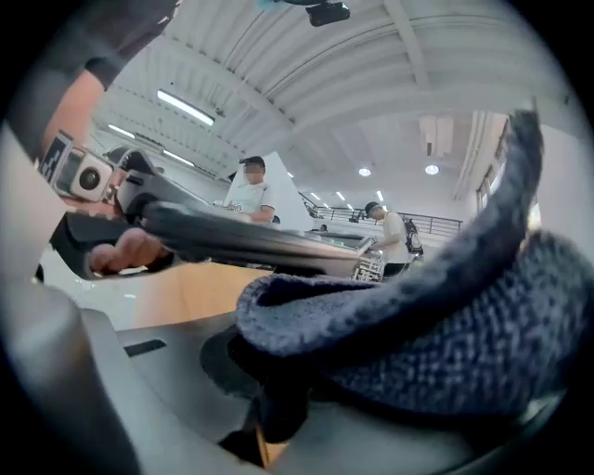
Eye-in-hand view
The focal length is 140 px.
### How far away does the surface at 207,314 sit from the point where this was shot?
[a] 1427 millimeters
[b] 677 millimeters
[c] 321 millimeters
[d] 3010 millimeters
c

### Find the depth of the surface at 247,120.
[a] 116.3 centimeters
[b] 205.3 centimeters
b

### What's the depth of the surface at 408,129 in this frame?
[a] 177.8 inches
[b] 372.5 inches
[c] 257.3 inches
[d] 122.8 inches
d

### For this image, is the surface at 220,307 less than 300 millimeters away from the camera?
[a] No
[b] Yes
a

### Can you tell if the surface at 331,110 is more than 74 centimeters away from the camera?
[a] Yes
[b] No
a

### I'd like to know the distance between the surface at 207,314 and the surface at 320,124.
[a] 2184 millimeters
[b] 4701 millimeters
a

